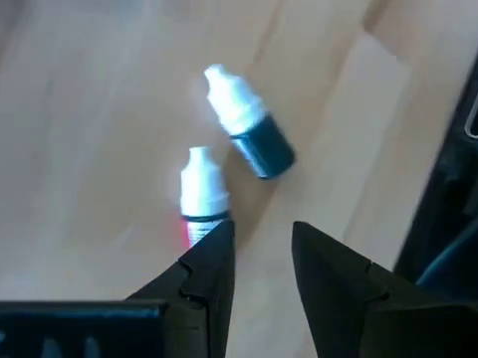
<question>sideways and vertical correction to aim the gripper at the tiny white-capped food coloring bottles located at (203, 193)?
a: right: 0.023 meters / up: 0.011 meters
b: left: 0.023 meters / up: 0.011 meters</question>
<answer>b: left: 0.023 meters / up: 0.011 meters</answer>
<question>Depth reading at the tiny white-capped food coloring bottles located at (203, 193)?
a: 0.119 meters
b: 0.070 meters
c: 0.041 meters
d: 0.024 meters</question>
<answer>a: 0.119 meters</answer>
